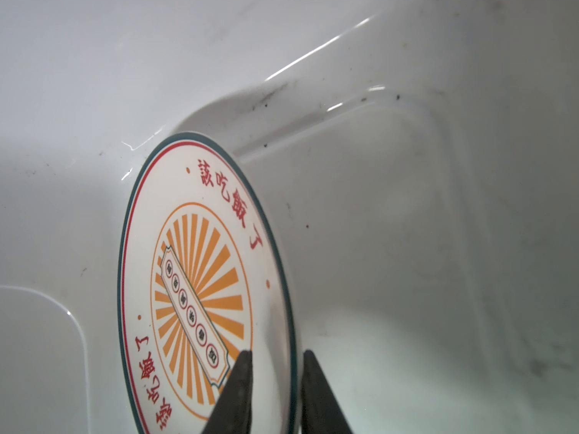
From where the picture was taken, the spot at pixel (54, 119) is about 0.143 meters away.
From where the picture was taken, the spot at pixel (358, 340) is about 0.113 meters away.
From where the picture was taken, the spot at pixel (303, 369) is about 0.083 meters away.
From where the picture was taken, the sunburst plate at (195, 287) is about 0.142 meters away.
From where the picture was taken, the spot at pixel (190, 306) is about 0.145 meters away.
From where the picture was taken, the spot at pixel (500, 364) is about 0.090 meters away.
